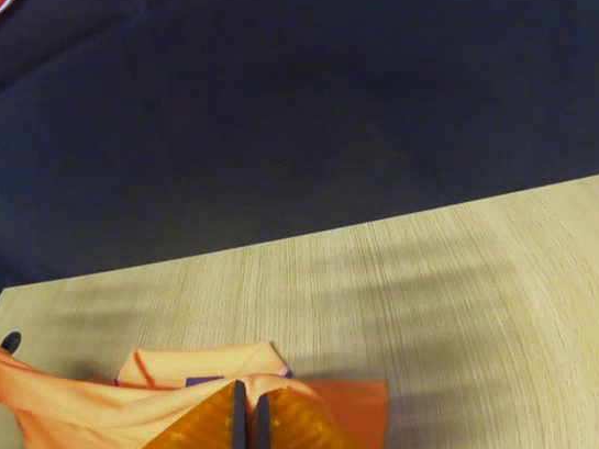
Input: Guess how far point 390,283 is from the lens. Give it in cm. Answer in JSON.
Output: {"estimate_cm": 31.7}
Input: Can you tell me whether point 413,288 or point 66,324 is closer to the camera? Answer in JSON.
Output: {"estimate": "point 413,288"}
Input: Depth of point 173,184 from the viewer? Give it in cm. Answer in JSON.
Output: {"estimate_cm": 32.2}
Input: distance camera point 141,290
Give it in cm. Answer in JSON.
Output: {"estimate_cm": 38.8}
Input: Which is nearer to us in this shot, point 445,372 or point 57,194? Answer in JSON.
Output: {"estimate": "point 445,372"}
